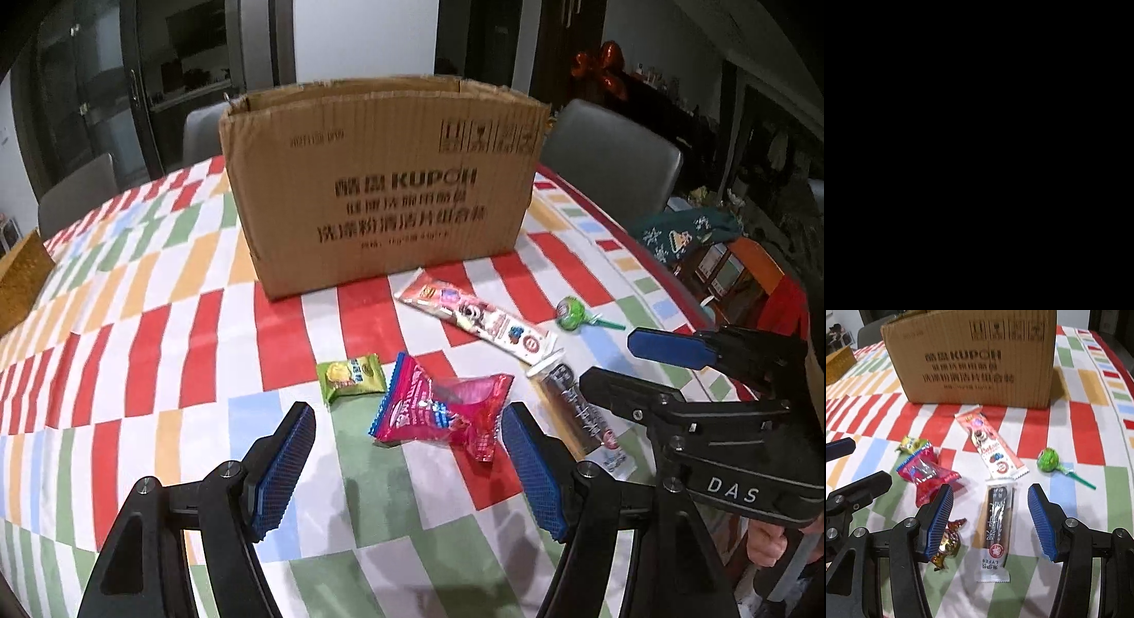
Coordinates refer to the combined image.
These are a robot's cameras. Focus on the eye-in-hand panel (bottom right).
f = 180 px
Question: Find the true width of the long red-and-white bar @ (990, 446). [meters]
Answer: 0.035

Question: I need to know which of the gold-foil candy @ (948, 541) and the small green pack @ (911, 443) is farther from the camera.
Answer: small green pack

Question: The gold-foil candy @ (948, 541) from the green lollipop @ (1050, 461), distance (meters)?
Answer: 0.131

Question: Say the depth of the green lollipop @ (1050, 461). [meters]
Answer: 0.183

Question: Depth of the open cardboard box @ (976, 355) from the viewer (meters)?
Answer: 0.203

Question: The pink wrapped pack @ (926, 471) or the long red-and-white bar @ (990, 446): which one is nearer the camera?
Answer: pink wrapped pack

